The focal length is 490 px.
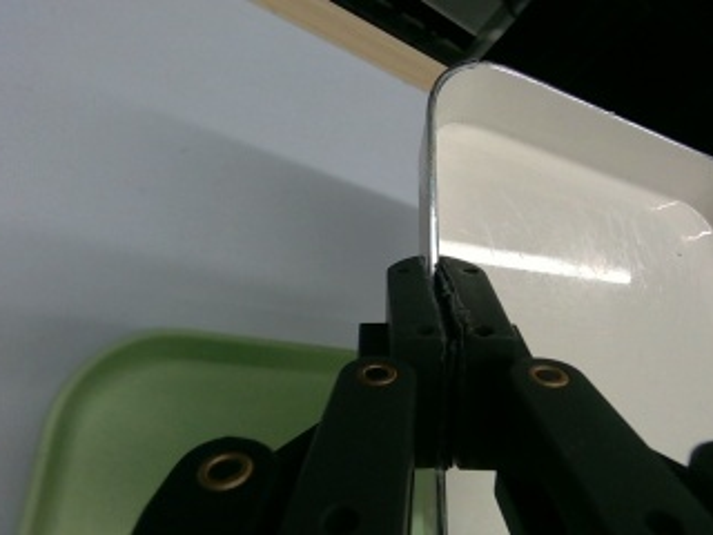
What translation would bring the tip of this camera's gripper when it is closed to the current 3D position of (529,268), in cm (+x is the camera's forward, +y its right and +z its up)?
(2.7, 3.4, 0.7)

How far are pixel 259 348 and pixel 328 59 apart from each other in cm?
22.4

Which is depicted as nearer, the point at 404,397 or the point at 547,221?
the point at 404,397

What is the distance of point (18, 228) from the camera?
178mm

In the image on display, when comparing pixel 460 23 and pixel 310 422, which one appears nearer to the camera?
pixel 310 422

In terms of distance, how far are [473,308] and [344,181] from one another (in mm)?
207

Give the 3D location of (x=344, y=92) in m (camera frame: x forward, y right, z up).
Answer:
(0.321, -0.008, 0.116)

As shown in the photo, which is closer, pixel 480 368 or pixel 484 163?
pixel 480 368

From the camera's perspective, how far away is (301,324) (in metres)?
0.218

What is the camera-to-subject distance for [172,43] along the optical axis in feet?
0.859

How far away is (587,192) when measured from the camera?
167 mm

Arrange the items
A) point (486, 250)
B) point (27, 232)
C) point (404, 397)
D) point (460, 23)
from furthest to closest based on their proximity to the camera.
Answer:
point (460, 23) > point (27, 232) > point (486, 250) > point (404, 397)

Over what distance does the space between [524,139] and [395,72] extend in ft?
0.902

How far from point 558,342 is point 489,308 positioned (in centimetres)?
6.2

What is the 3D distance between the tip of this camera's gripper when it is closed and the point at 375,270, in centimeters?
14.6

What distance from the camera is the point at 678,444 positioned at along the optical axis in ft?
0.430

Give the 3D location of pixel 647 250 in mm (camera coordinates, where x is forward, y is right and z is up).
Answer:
(167, 105, 6)

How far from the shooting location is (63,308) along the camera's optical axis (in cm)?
17.2

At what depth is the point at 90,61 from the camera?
22.9 centimetres

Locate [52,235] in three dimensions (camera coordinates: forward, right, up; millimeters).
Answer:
(182, -110, 12)

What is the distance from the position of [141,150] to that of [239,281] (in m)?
0.073

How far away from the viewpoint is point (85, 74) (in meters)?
0.224

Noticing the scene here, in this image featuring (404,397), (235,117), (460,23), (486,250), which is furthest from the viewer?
(460,23)

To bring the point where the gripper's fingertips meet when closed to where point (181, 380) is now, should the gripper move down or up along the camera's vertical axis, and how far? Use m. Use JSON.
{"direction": "down", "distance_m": 0.032}

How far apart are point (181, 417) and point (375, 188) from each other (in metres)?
0.172

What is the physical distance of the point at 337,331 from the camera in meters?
0.226

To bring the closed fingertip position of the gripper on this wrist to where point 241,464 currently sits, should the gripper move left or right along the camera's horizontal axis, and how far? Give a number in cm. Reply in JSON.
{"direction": "left", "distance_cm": 3.1}
